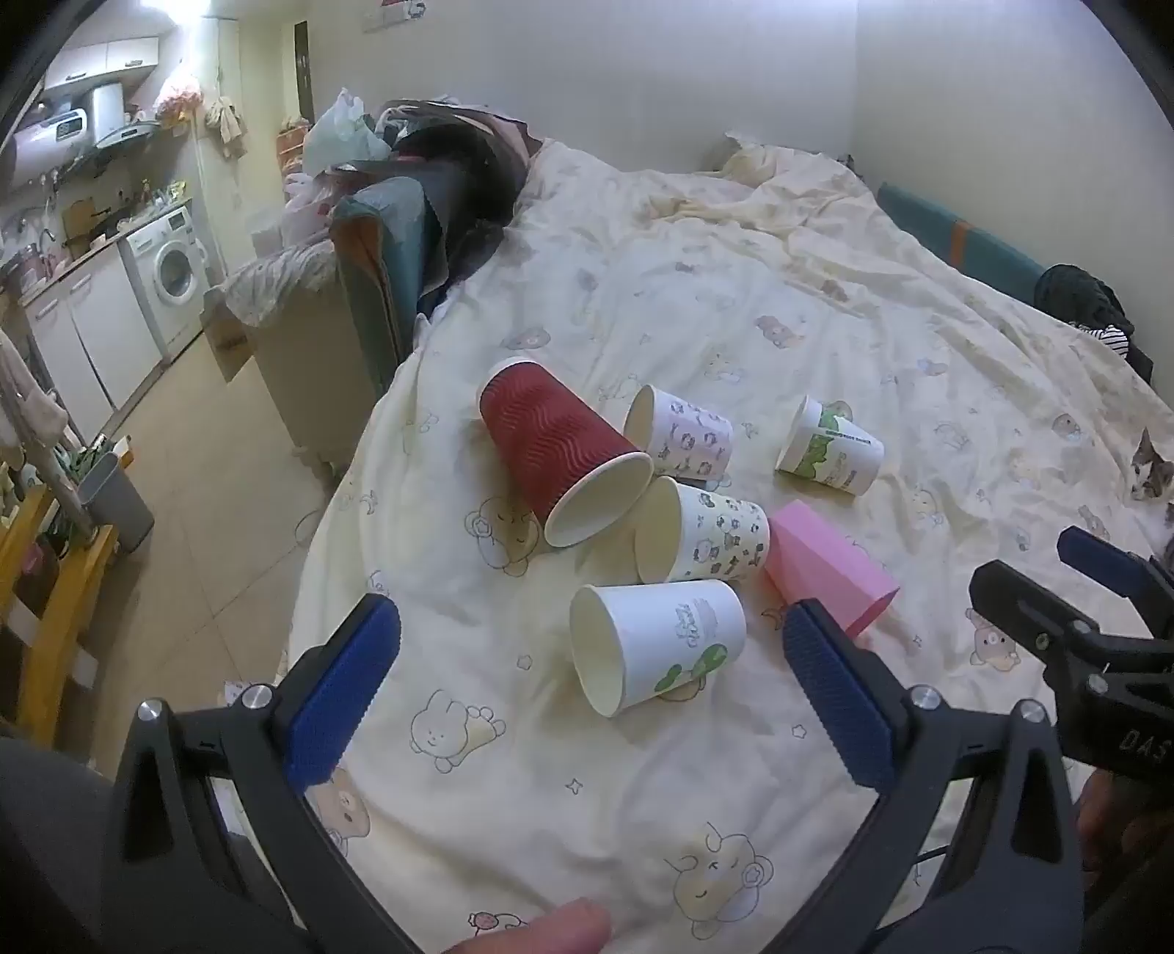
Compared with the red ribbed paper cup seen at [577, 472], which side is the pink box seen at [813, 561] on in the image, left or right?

right

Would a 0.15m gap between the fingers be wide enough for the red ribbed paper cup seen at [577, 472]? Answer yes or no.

Yes.

